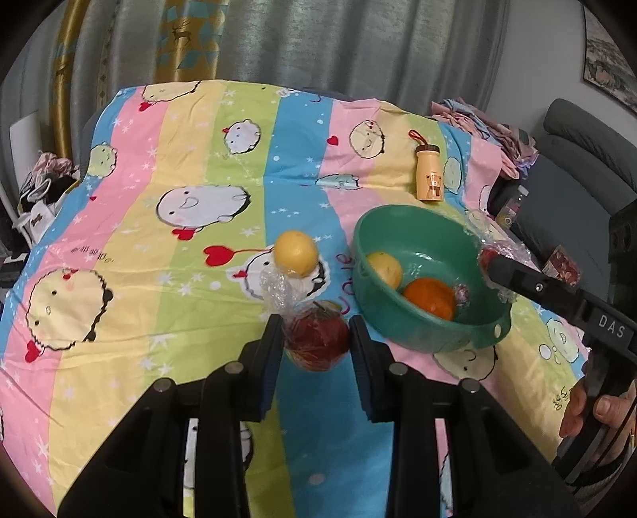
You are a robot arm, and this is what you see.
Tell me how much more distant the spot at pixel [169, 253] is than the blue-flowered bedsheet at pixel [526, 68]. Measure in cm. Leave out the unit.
not in frame
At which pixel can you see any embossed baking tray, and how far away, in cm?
not found
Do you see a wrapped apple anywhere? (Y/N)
Y
